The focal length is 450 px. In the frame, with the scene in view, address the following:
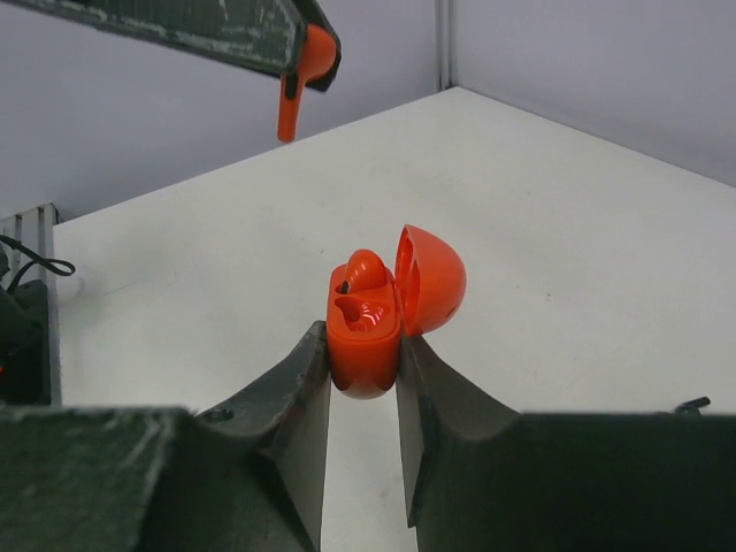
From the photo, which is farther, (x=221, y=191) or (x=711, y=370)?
(x=221, y=191)

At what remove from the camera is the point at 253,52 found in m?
0.111

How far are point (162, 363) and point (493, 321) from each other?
0.296 m

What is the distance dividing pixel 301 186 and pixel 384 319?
20.18 inches

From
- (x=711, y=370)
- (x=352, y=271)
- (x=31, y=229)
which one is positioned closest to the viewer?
(x=352, y=271)

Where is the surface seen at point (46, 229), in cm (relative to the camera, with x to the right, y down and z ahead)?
(-44.0, -6.8, 60.3)

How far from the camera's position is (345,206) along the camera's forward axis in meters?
0.559

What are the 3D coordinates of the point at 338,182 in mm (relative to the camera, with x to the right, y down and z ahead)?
(-42, -131, 607)

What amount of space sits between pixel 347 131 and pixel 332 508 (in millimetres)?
590

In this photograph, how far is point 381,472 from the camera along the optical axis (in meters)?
0.301

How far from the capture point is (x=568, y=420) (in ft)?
0.112

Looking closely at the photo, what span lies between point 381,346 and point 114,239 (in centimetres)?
55.3

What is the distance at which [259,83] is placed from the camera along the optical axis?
72.4 cm

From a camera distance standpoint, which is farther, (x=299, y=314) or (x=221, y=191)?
(x=221, y=191)

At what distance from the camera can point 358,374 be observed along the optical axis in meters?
0.122

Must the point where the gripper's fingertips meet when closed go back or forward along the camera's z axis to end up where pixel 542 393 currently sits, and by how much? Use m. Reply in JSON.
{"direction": "forward", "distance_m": 0.183}

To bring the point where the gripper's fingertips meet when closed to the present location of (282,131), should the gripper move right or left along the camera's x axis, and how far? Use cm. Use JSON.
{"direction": "left", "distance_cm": 2.4}

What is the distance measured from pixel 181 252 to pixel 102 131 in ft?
0.913

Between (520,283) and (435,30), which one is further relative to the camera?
(435,30)

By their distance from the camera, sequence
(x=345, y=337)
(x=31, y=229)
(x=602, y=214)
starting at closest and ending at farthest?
1. (x=345, y=337)
2. (x=602, y=214)
3. (x=31, y=229)

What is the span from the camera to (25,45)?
1.824 feet

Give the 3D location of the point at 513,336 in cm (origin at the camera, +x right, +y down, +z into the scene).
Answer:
(12.1, 4.8, 37.7)

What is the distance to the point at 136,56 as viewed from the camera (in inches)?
24.37

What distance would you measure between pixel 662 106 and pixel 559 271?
310mm

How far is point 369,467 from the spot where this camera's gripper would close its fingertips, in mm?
191

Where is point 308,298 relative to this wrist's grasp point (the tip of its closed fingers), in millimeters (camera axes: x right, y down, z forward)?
(-58, 1, 290)

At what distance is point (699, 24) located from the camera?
0.492m
